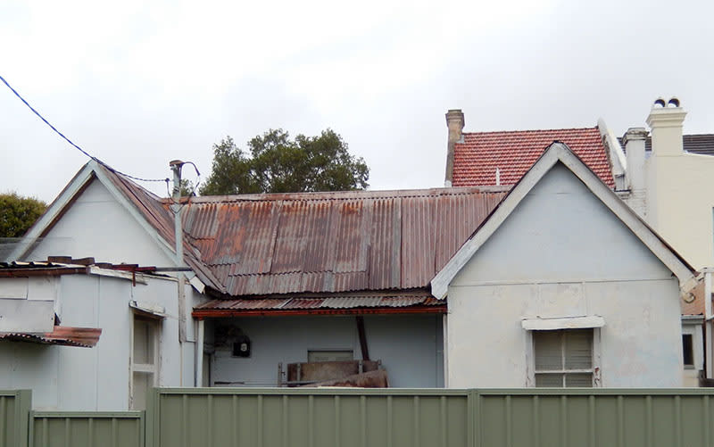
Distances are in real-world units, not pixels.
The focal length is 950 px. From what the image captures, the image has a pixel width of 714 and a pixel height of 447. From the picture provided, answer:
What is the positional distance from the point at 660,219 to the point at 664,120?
2.37m

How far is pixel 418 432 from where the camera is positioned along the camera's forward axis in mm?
8336

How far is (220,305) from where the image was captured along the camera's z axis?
1480 cm

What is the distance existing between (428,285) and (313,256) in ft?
9.21

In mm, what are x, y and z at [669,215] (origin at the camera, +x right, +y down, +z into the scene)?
(7111, -183, 21625)

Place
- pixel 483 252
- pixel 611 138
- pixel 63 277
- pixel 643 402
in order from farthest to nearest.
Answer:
pixel 611 138 → pixel 483 252 → pixel 63 277 → pixel 643 402

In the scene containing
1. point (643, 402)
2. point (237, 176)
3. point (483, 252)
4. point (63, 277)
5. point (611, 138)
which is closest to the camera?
point (643, 402)

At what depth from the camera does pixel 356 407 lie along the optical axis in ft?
27.6

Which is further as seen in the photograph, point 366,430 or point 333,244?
point 333,244

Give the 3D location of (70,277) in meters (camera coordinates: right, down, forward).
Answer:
(-3.43, 0.65, 11.37)

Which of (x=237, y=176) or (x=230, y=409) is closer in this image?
(x=230, y=409)

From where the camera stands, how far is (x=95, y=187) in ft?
49.0

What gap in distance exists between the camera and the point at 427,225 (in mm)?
16578

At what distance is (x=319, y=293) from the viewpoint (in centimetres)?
1527

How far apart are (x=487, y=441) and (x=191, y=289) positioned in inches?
284

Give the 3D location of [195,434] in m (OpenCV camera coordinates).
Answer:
(-1.45, 1.89, 8.53)

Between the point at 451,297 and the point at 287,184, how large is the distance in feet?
84.1

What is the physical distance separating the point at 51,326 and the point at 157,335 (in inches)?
106

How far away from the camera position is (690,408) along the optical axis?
27.0 feet

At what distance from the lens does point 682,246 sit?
21891 mm

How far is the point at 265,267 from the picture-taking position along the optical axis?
16.0 m

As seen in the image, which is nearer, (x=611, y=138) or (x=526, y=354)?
(x=526, y=354)

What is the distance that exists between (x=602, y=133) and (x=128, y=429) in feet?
68.6
